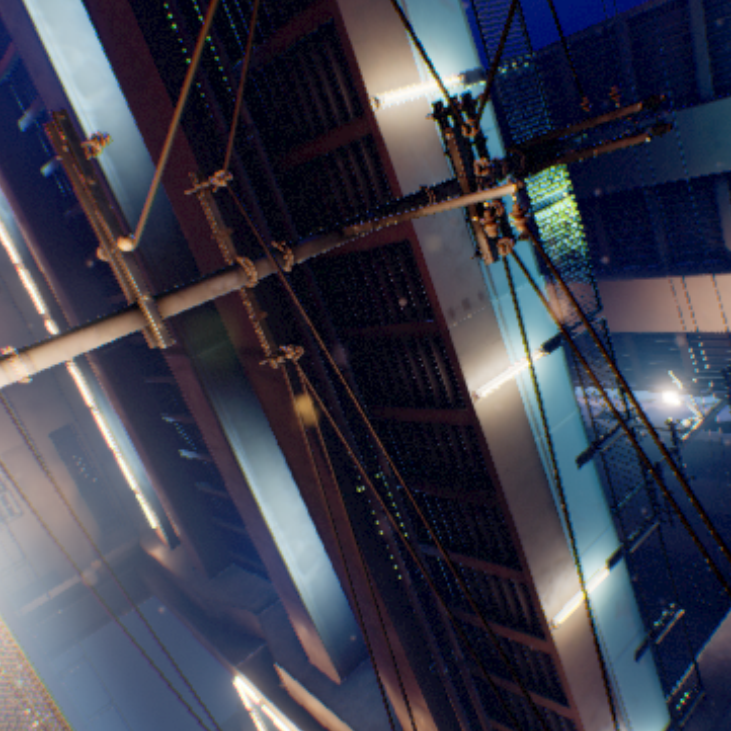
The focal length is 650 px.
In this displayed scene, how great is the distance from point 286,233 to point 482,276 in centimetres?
415

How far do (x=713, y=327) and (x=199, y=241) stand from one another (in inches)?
690

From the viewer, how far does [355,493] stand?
1406cm

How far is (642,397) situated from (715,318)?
9.66 metres

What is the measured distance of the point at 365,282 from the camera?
12664 millimetres

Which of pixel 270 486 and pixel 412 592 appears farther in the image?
pixel 270 486

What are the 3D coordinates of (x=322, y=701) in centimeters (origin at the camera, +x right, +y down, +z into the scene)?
(-125, 1021, 1985)

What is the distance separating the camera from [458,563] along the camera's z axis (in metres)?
14.7

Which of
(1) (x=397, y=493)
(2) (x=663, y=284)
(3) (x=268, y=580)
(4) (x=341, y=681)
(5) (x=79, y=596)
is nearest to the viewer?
(1) (x=397, y=493)

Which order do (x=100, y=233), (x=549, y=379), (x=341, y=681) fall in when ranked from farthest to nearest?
(x=341, y=681), (x=549, y=379), (x=100, y=233)

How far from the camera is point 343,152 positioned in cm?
1152

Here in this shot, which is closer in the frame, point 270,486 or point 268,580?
point 270,486

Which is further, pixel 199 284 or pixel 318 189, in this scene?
pixel 318 189

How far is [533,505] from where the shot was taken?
12171 mm

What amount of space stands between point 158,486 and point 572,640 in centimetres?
2137

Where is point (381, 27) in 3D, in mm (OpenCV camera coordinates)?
(270, -5226, 10016)

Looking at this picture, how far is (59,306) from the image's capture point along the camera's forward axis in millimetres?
31158

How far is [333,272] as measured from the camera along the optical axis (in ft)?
43.2

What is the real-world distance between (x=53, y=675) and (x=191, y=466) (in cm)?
959

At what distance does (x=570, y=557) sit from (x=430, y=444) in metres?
3.61

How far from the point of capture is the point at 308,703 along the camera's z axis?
21.5 m

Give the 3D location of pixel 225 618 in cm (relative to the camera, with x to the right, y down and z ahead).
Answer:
(-586, 1074, 2804)

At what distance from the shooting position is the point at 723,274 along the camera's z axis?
67.7 feet
